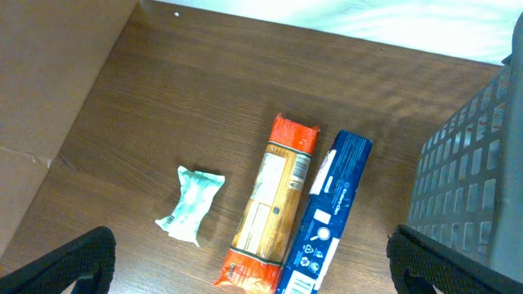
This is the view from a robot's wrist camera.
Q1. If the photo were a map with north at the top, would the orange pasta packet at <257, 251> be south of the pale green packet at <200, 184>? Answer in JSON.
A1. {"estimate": "yes"}

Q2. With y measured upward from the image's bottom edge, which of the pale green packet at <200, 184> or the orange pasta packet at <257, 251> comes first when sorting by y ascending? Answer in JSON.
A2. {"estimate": "the orange pasta packet"}

